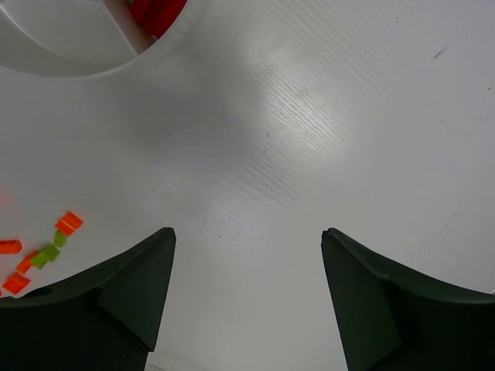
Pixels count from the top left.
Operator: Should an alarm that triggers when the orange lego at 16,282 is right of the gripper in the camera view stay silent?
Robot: Yes
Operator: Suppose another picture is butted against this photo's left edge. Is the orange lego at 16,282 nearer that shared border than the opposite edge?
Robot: Yes
